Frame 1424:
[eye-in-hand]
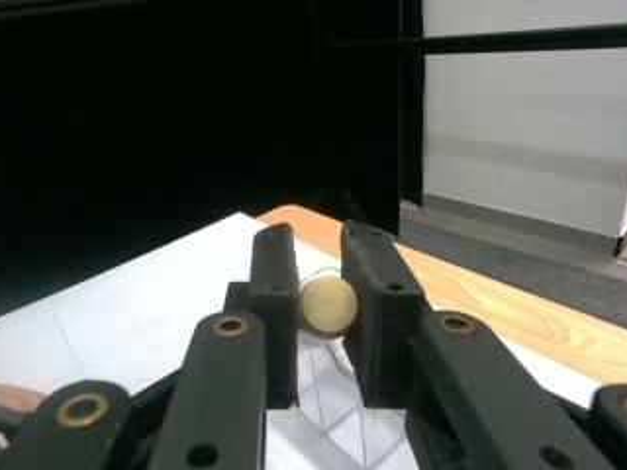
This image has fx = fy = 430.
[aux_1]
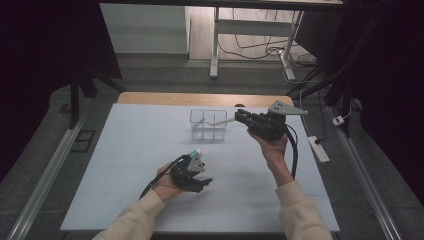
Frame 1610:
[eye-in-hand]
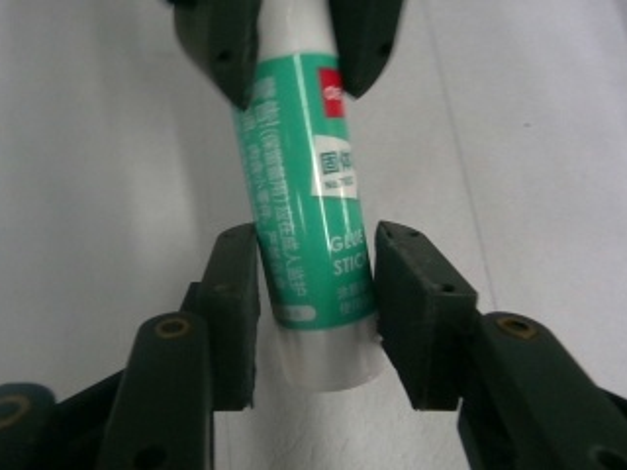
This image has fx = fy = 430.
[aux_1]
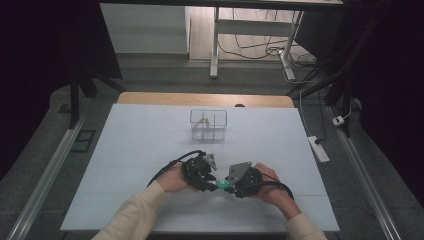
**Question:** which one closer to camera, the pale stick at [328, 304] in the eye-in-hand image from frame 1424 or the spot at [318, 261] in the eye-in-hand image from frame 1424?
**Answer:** The pale stick at [328, 304] in the eye-in-hand image from frame 1424.

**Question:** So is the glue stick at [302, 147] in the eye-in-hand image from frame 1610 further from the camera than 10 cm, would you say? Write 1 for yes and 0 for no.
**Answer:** 0

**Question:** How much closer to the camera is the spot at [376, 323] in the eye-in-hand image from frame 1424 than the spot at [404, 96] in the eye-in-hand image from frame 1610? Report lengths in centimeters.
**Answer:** 8 cm.

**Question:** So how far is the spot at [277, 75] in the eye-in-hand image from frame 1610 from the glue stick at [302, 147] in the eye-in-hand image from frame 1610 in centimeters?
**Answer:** 2 cm.

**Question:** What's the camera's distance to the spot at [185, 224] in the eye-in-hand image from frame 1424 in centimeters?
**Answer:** 119 cm.

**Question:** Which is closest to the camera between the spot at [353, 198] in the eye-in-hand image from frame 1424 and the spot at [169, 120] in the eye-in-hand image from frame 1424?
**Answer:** The spot at [169, 120] in the eye-in-hand image from frame 1424.

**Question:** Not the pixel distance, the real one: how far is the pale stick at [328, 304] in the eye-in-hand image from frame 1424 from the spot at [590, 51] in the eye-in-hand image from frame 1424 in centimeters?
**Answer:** 162 cm.

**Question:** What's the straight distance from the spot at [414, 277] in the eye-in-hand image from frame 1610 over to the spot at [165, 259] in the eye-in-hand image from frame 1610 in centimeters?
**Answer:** 8 cm.

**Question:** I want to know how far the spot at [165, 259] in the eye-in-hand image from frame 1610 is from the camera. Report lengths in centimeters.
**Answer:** 12 cm.

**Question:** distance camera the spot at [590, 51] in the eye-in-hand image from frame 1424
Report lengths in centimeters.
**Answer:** 136 cm.

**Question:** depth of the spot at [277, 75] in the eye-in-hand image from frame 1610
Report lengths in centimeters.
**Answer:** 9 cm.

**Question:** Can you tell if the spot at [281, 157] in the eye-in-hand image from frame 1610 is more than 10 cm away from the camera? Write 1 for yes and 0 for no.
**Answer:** 0

